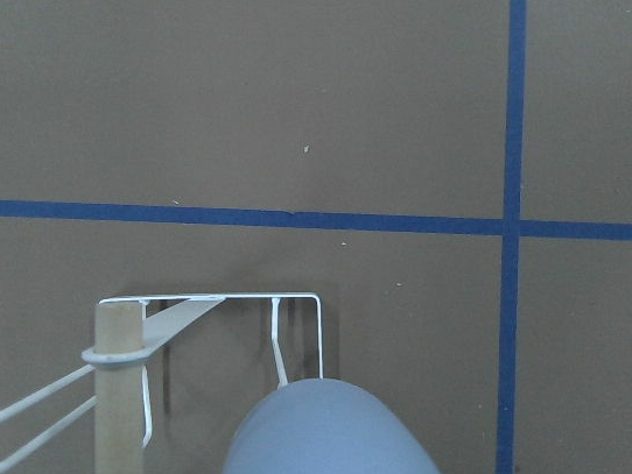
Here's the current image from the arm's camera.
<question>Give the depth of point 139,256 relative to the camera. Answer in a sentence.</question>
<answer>It's 33.2 centimeters away.</answer>
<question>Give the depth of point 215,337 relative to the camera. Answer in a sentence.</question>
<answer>It's 32.9 centimeters away.</answer>
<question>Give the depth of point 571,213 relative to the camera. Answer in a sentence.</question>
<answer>It's 33.5 centimeters away.</answer>
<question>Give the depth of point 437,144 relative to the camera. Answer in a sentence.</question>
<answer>It's 33.5 centimeters away.</answer>
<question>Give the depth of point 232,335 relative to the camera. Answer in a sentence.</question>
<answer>It's 32.9 centimeters away.</answer>
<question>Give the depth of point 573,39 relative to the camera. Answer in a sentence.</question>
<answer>It's 33.8 centimeters away.</answer>
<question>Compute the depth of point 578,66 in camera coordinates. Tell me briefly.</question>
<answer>Close to 33.8 centimeters.</answer>
